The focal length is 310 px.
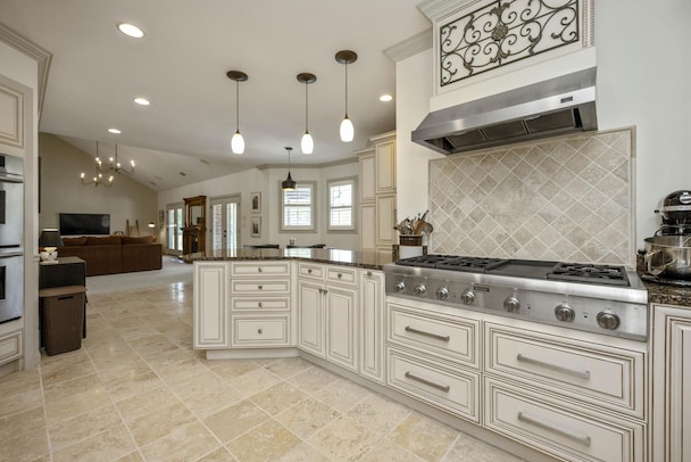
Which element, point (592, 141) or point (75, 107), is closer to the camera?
point (592, 141)

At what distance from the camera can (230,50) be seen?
2.67 metres

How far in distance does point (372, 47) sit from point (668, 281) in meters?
2.44

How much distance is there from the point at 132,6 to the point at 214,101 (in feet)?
5.45

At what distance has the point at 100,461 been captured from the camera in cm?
150

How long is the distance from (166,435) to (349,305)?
4.16 feet

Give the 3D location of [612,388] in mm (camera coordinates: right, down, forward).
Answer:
(1083, 640, 1251)

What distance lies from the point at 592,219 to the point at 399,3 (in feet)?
5.94

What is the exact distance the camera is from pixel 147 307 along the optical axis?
4.42 meters

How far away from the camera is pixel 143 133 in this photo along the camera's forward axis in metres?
5.15

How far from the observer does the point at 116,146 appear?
933 cm

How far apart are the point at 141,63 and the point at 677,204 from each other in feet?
12.9

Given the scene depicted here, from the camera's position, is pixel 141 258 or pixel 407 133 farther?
pixel 141 258

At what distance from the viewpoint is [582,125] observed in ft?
5.58

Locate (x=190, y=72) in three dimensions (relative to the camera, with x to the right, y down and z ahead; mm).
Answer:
(-1488, -1521, 3052)

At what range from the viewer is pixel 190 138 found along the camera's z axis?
5.42 metres

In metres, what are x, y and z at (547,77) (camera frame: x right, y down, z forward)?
(1.08, -0.81, 1.67)

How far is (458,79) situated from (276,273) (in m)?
1.95

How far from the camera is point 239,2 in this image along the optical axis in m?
2.09

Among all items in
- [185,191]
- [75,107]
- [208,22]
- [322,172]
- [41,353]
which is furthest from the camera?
[185,191]

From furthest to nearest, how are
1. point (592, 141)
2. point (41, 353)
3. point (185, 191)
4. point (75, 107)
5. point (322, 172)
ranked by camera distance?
point (185, 191) > point (322, 172) > point (75, 107) > point (41, 353) > point (592, 141)

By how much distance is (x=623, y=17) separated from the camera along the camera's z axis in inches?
66.4
